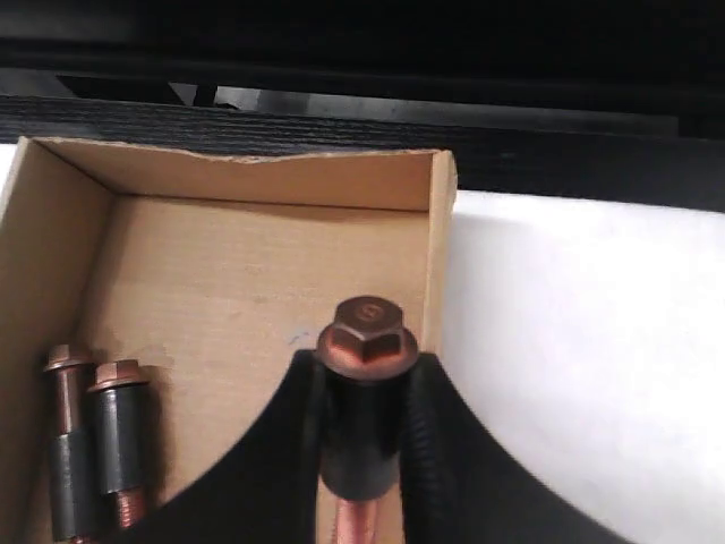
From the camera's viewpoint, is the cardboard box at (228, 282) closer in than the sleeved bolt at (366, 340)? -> No.
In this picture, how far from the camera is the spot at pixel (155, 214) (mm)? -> In this image, the depth of the spot at pixel (155, 214) is roughly 233 mm.
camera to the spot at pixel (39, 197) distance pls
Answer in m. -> Relative to the camera, the spot at pixel (39, 197) sits at a depth of 0.197 m.
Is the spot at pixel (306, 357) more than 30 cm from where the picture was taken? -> No.
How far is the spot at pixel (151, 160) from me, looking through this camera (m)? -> In this image, the depth of the spot at pixel (151, 160) is roughly 0.202 m.
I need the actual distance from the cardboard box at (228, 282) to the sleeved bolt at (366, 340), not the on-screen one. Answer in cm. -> The segment joining the cardboard box at (228, 282) and the sleeved bolt at (366, 340) has a length of 12.0 cm.
